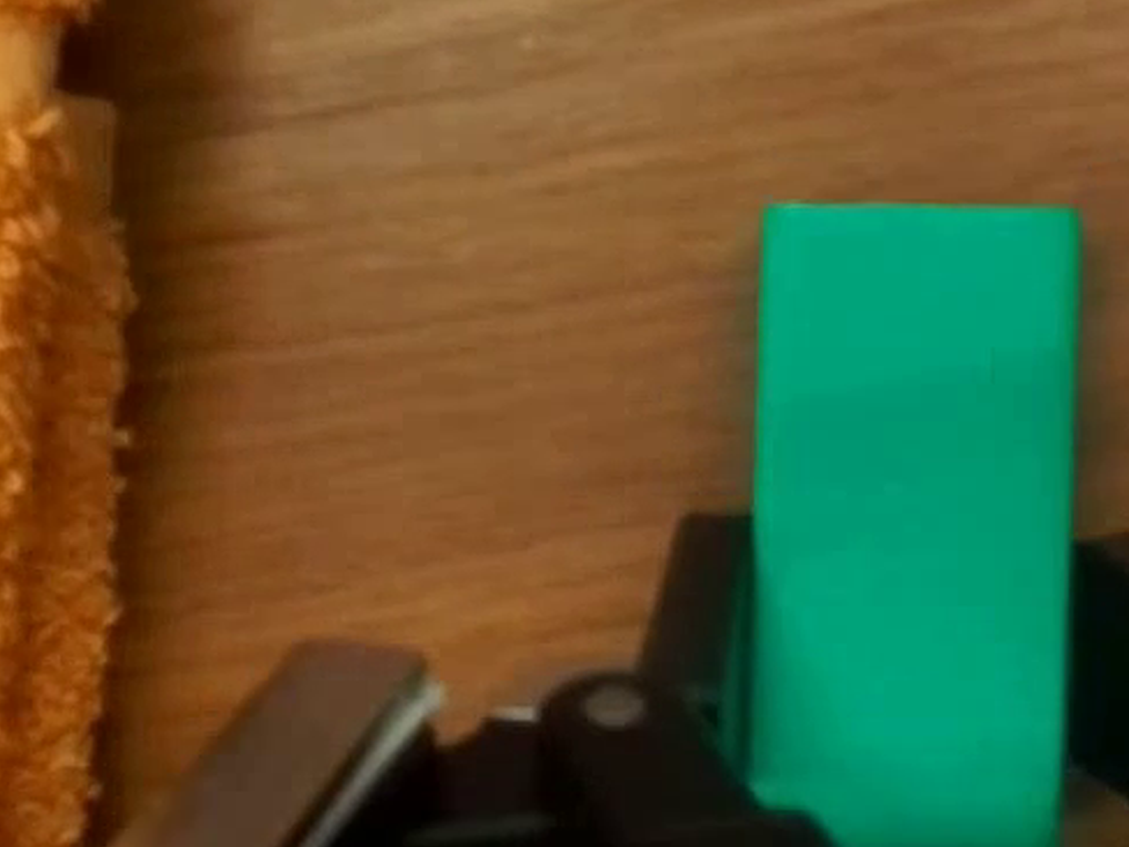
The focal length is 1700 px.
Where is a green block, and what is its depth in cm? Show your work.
Pixel: (917, 297)
Edges: (752, 528), (1068, 539)
Size in the image = √((1068 - 752)² + (539 - 528)²) = 316 px
True size ≈ 3.0 cm
Depth = focal length · true size / size in the image = 1700 · 3.0 / 316 = 16.1 cm
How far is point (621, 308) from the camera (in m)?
0.184
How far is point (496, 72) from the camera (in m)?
0.185
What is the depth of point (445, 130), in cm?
18.6
